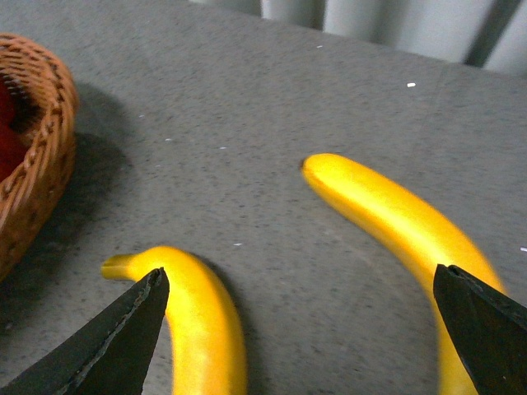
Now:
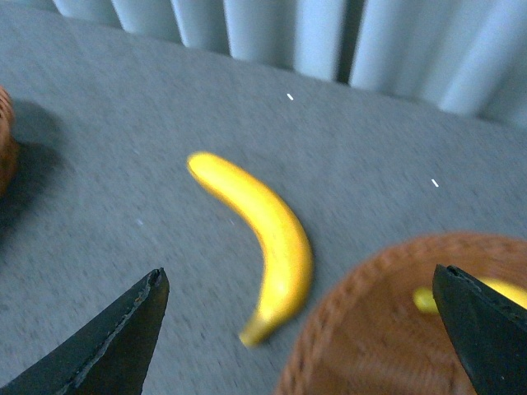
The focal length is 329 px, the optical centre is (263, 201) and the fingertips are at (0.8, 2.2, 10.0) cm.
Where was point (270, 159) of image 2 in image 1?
[401, 162]
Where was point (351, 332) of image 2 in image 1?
out of view
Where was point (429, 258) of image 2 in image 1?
out of view
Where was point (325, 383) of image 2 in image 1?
out of view
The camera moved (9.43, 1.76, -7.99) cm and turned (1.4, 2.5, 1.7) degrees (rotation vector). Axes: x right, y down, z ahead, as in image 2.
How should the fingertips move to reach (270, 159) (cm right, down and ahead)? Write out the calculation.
Same point in image 1: (401, 162)
Lens distortion: small
With the camera's turn undone = (401, 162) rotated by (-1.4, -2.5, -1.7) degrees = (383, 167)
Disparity in x = 383 - 270 = 113 px
Pixels from centre = 383 - 263 = 120 px
Depth = (focal length * move right - pixels from centre * move ahead) / disparity = (329 * 9.43 - 120 * (-7.99)) / 113 = (3102.47 - (-958.8)) / 113 = 4061.27 / 113 = 35.9 cm
Right of the camera = (x - centre x) * depth / focal length = (270 - 263) * 35.9 / 329 = 0.8 cm
Down from the camera = (y - centre y) * depth / focal length = (159 - 201) * 35.9 / 329 = -4.6 cm
From the fingertips = (right, down, depth) - fingertips = (0.8, -4.6, 35.9) - (0.8, 2.2, 10.0) = (0.0, -6.8, 25.9) cm
Between the fingers? no
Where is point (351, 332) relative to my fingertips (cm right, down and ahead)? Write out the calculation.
Same point in image 1: out of view, so can't triangulate
Depth by eye: about 22.9 cm
Right of the camera = (x - centre x) * depth / focal length = (351 - 263) * 22.9 / 329 = 6.1 cm
Down from the camera = (y - centre y) * depth / focal length = (332 - 201) * 22.9 / 329 = 9.1 cm
From the fingertips = (right, down, depth) - fingertips = (6.1, 9.1, 22.9) - (0.8, 2.2, 10.0) = (5.3, 6.9, 12.9) cm
Between the fingers? no
